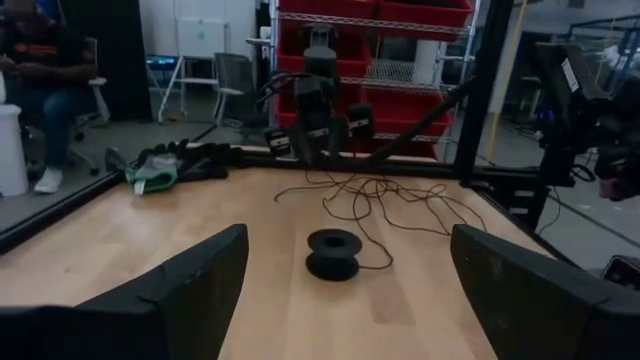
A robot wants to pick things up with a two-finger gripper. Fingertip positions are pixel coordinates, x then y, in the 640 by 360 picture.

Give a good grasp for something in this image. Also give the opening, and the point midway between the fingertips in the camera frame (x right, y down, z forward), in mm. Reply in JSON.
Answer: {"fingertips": [[298, 256], [368, 264]], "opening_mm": 89, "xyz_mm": [14, 99, 414]}

